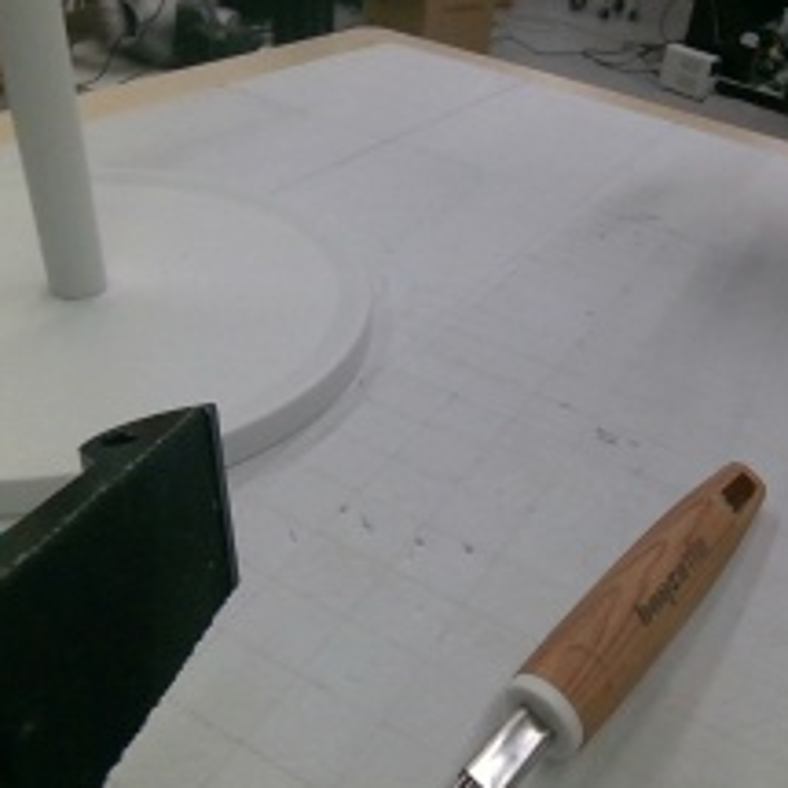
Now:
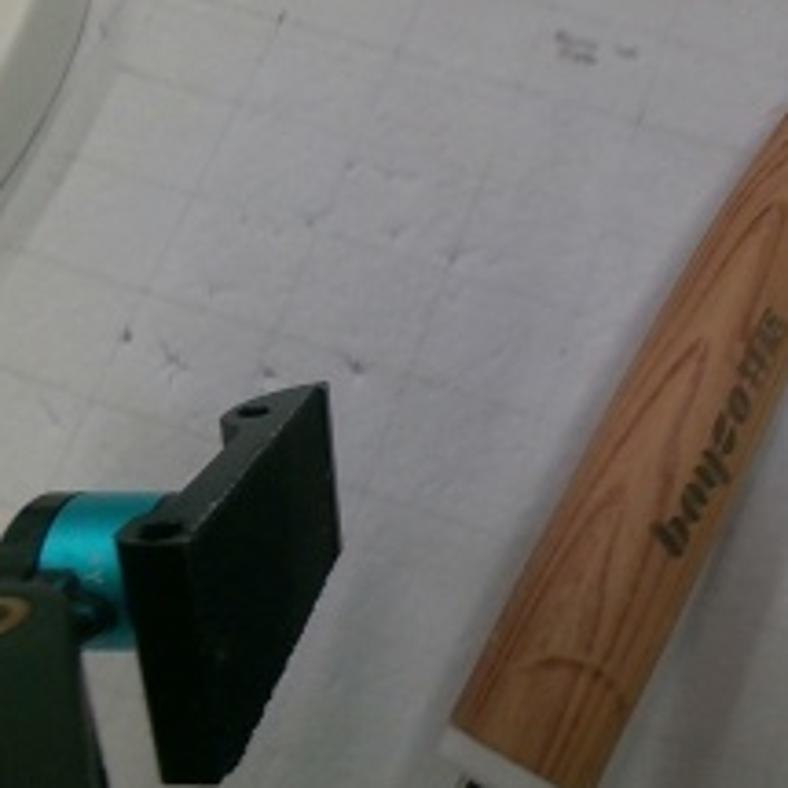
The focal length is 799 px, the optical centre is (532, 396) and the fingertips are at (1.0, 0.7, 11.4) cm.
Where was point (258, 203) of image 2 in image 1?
[427, 467]
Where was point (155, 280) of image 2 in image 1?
[365, 488]
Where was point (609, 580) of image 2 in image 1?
[609, 620]
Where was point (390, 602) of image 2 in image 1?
[470, 663]
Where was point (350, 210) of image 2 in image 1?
[477, 480]
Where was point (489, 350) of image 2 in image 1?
[544, 554]
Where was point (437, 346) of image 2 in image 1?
[515, 548]
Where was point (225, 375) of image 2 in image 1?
[394, 538]
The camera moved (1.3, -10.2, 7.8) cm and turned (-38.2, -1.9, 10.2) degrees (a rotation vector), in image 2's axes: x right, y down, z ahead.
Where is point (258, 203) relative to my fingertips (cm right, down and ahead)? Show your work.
Match in image 1: (427, 467)
Lens distortion: small
Corrected for the turn = (427, 467) rotated by (38.2, 1.9, -10.2) degrees = (400, -100)
Parallax in y = -100 - 203 = -303 px
Pixels from centre = -100 - 396 = -496 px
Depth = (focal length × move down - pixels from centre × move ahead) / parallax = (799 × (-10.2) - (-496) × 7.8) / (-303) = (-8149.8 - (-3868.8)) / (-303) = -4281 / (-303) = 14.1 cm
Right of the camera = (x - centre x) × depth / focal length = (258 - 532) × 14.1 / 799 = -4.8 cm
Down from the camera = (y - centre y) × depth / focal length = (203 - 396) × 14.1 / 799 = -3.4 cm
From the fingertips = (right, down, depth) - fingertips = (-4.8, -3.4, 14.1) - (1.0, 0.7, 11.4) = (-5.8, -4.1, 2.7) cm
Would closing now pinch that exact spot? no
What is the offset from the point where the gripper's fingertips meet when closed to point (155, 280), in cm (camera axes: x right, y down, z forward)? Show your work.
Match in image 1: (365, 488)
Lens distortion: small
Corrected for the turn = (365, 488) rotated by (38.2, 1.9, -10.2) degrees = (338, -58)
Parallax in y = -58 - 280 = -338 px
Pixels from centre = -58 - 396 = -454 px
Depth = (focal length × move down - pixels from centre × move ahead) / parallax = (799 × (-10.2) - (-454) × 7.8) / (-338) = (-8149.8 - (-3541.2)) / (-338) = -4608.6 / (-338) = 13.6 cm
Right of the camera = (x - centre x) × depth / focal length = (155 - 532) × 13.6 / 799 = -6.4 cm
Down from the camera = (y - centre y) × depth / focal length = (280 - 396) × 13.6 / 799 = -2.0 cm
From the fingertips = (right, down, depth) - fingertips = (-6.4, -2.0, 13.6) - (1.0, 0.7, 11.4) = (-7.4, -2.7, 2.2) cm
Would closing now pinch that exact spot? no
